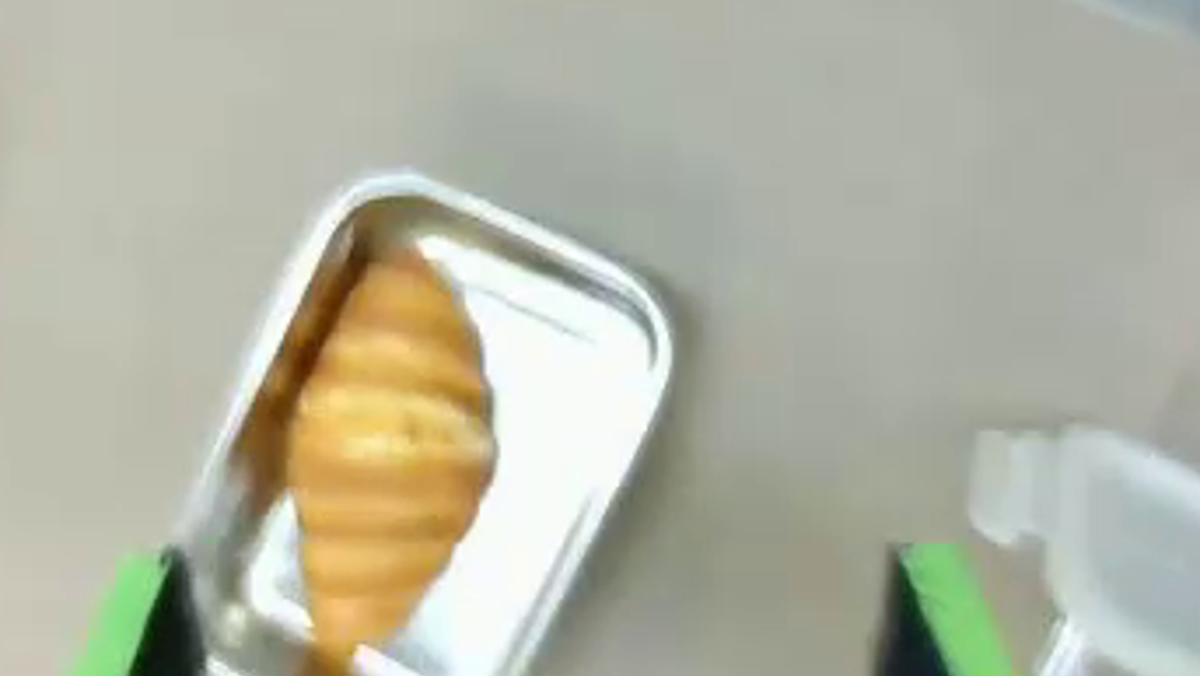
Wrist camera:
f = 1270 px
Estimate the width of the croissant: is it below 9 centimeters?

Yes

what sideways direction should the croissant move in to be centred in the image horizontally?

Right

